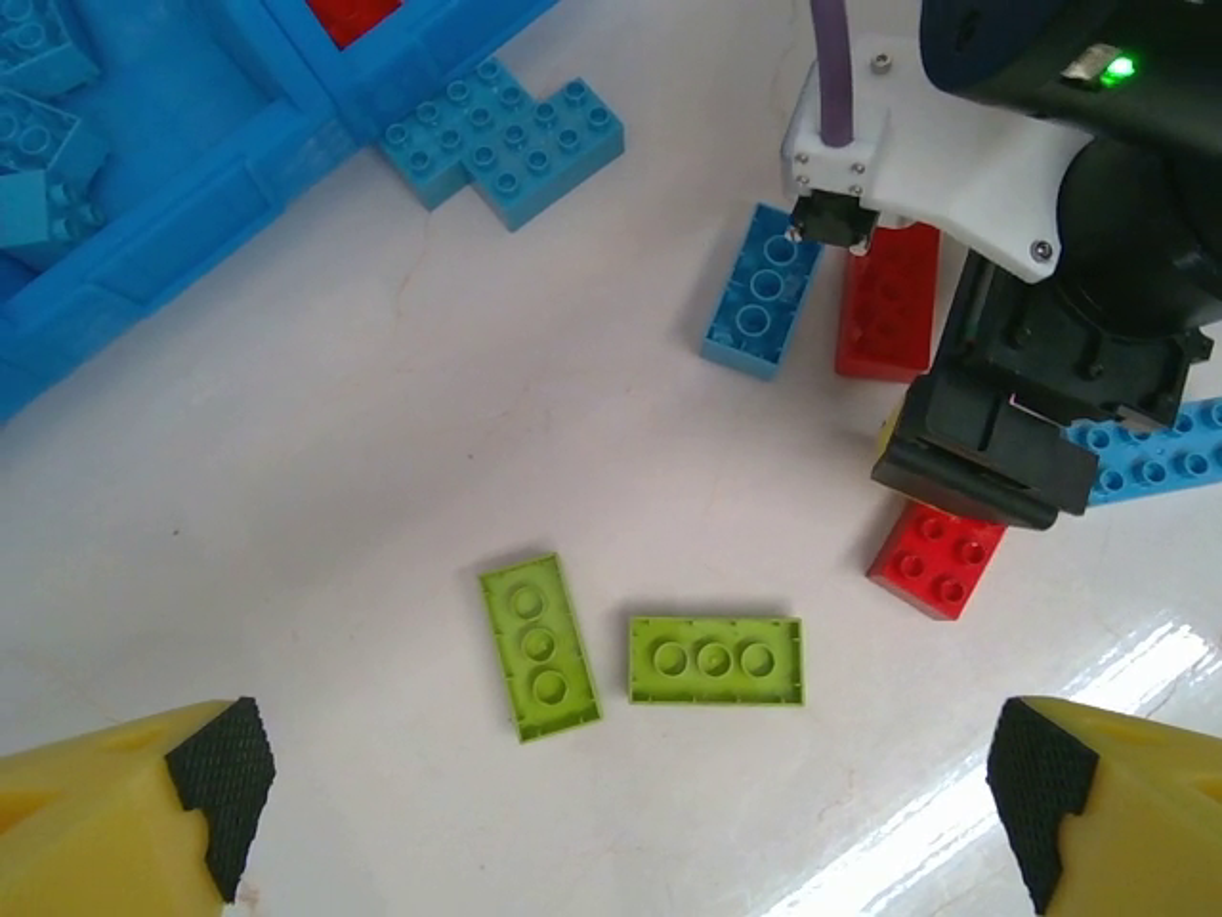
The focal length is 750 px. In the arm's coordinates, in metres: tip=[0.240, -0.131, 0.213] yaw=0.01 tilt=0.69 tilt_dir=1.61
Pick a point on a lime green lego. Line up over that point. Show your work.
Lime green lego: pixel (539, 644)
Where the gripper would land: (636, 676)
Error right in the image ≈ -0.037 m
Error up in the image ≈ 0.011 m
Image right, in the arm's axes = (cos(yaw), sin(yaw)) = (cos(0.01), sin(0.01)) = (1.000, 0.010)
Image up, in the arm's axes = (-sin(yaw), cos(yaw)) = (-0.010, 1.000)
Move = error right * image right + error up * image up = -0.037 * (1.000, 0.010) + 0.011 * (-0.010, 1.000) = (-0.037, 0.011) m
Target = tip + move = (0.240, -0.131) + (-0.037, 0.011) = (0.203, -0.120) m
Distance to move = sqrt((-0.037)^2 + 0.011^2) = 0.039 m
Lined up before moving (within 0.02 m)? 0.039 >= 0.02, so no
